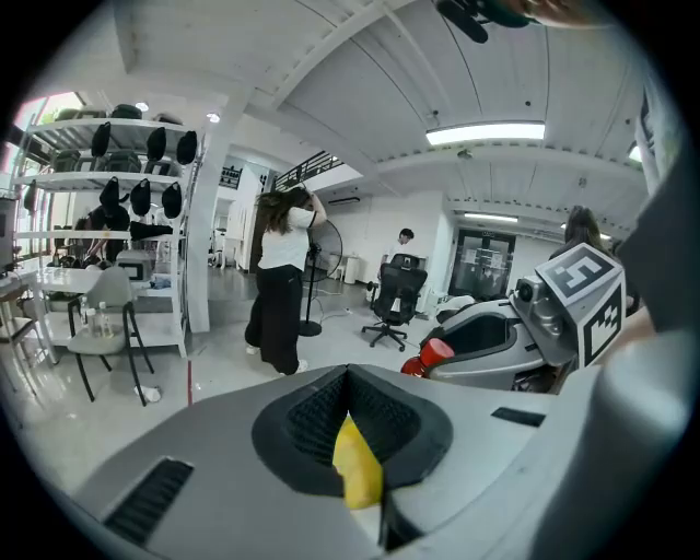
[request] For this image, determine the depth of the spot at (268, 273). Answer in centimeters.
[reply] 110.4 centimeters
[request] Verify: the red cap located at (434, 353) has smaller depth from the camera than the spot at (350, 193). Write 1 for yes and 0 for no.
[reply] 1
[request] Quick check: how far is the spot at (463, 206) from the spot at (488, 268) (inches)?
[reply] 95.9 inches
